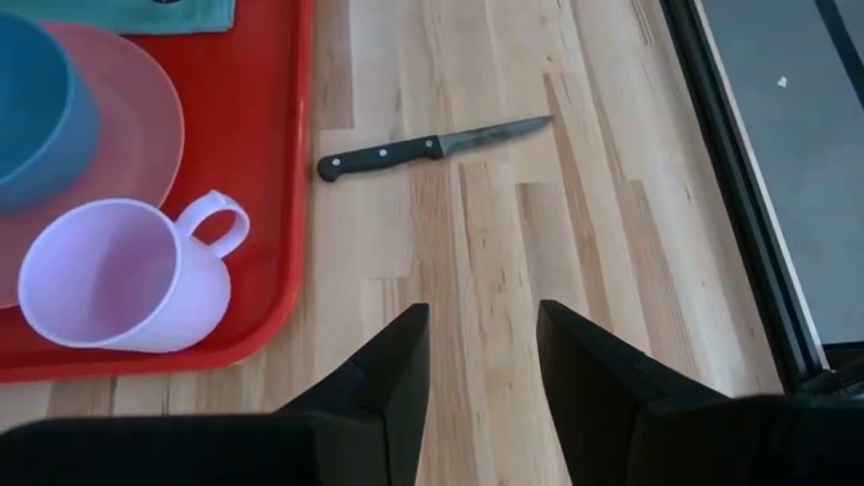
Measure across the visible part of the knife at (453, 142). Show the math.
Actual size ~ 20.5 cm
Endpoints: (319, 171), (547, 123)
Apparent size = sqrt((547 - 319)**2 + (171 - 123)**2) = 233 px
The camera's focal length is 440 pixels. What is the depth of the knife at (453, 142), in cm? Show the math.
Depth = focal length * actual size / apparent size = 440 * 20.5 / 233 = 38.7 cm
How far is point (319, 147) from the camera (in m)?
0.377
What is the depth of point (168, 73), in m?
0.389
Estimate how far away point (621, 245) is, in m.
0.365
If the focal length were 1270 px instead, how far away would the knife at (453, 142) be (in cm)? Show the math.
Depth = focal length * actual size / apparent size = 1270 * 20.5 / 233 = 111.7 cm
